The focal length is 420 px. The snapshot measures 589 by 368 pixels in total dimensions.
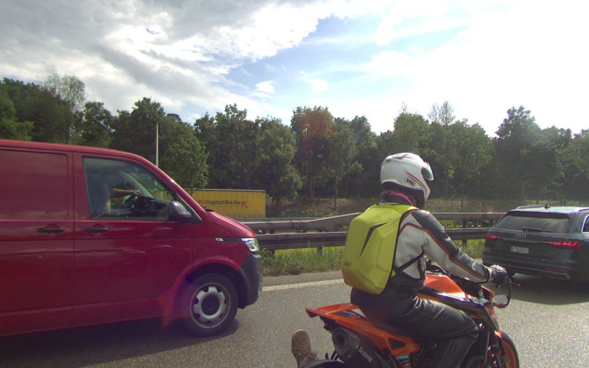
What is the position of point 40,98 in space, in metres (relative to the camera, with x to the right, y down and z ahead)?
(-34.84, -11.29, 55.04)

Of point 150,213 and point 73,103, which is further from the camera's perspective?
point 73,103

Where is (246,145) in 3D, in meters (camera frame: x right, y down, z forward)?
(-7.63, -5.69, 64.15)

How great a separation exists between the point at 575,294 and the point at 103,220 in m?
7.10

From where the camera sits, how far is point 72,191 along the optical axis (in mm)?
3642

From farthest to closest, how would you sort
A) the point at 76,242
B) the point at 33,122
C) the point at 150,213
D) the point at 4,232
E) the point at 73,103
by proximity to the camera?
the point at 33,122
the point at 73,103
the point at 150,213
the point at 76,242
the point at 4,232

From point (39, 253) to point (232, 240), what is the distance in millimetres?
1856

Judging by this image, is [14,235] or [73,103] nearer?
[14,235]

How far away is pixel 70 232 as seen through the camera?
3.59 metres

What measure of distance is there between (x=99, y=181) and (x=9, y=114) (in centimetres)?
5252

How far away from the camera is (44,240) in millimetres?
3459

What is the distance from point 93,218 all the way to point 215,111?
254ft

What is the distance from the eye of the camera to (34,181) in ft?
11.5

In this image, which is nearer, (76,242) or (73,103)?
(76,242)

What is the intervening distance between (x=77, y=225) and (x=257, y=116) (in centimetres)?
6367

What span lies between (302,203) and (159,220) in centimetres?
247

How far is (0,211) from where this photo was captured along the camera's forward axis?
330 centimetres

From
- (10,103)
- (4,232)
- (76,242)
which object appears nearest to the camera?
(4,232)

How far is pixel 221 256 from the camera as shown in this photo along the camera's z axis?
14.4 feet

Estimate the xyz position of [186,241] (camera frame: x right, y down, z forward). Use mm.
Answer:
(-1119, 572, 4184)

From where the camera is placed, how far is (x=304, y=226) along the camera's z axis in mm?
1837

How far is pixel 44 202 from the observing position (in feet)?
11.5

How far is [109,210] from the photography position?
3.84 m
